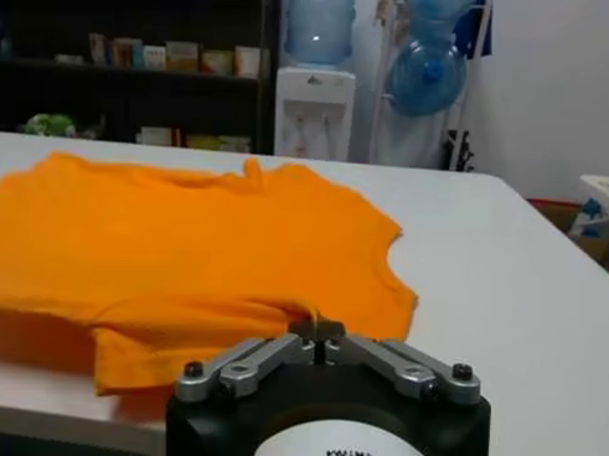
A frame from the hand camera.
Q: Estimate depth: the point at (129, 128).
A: About 2.01m
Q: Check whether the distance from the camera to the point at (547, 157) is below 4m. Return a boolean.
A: True
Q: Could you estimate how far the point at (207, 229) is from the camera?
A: About 0.46m
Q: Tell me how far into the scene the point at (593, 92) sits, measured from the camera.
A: About 1.82m
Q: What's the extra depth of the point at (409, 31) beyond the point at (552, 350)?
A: About 1.22m
